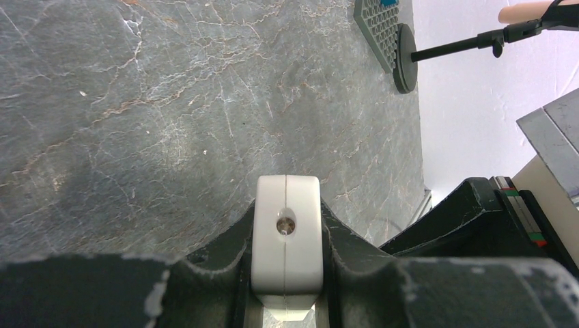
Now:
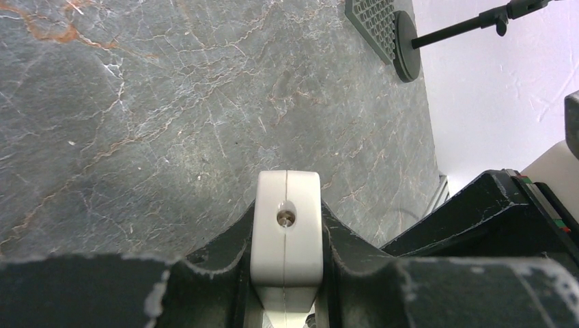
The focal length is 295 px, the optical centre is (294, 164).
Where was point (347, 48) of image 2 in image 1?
[353, 50]
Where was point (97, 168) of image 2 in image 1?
[105, 124]
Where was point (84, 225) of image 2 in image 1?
[86, 181]
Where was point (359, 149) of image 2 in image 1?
[356, 150]
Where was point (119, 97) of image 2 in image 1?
[135, 55]
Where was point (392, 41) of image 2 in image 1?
[394, 51]
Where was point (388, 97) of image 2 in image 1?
[386, 105]
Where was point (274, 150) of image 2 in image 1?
[278, 137]
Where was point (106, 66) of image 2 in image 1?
[125, 22]
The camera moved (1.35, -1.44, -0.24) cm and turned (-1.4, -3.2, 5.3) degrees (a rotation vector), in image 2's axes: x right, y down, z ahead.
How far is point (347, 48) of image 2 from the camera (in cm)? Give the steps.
Match in image 1: (353, 50)
Lens distortion: small
Without the rotation = (353, 50) rotated by (1.4, 3.2, -5.3) degrees = (360, 34)
Parallax in y = 34 − 48 = -14 px
Pixels from centre = 34 − 164 = -130 px
Depth = (focal length × move down − pixels from centre × move ahead) ÷ parallax = (295 × (-1.44) − (-130) × (-0.24)) ÷ (-14) = (-424.8 − 31.2) ÷ (-14) = -456 ÷ (-14) = 32.6 cm
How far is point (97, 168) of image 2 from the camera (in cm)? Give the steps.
Match in image 1: (105, 124)
Lens distortion: small
Without the rotation = (105, 124) rotated by (1.4, 3.2, -5.3) degrees = (124, 134)
Parallax in y = 134 − 168 = -34 px
Pixels from centre = 134 − 164 = -30 px
Depth = (focal length × move down − pixels from centre × move ahead) ÷ parallax = (295 × (-1.44) − (-30) × (-0.24)) ÷ (-34) = (-424.8 − 7.2) ÷ (-34) = -432 ÷ (-34) = 12.7 cm
